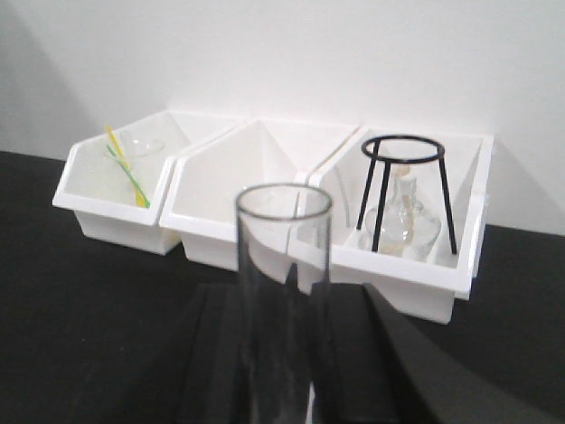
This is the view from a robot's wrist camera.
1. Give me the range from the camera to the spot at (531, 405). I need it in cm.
Around 33.2 centimetres.
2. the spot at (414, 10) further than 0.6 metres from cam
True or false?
false
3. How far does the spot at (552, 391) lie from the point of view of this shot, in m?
0.341 metres or so.
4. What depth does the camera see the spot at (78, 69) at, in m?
It's 0.749 metres away.
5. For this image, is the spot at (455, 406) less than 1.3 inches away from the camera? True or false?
false
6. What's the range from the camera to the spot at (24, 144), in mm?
890 millimetres from the camera.
